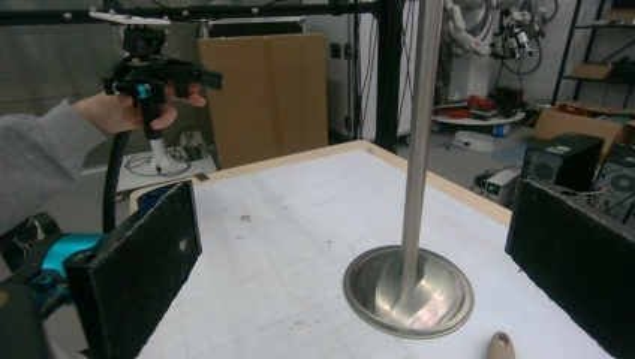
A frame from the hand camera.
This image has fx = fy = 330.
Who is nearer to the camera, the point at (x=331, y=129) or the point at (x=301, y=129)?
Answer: the point at (x=301, y=129)
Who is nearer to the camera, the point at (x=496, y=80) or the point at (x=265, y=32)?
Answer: the point at (x=265, y=32)
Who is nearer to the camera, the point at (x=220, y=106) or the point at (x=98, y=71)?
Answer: the point at (x=220, y=106)
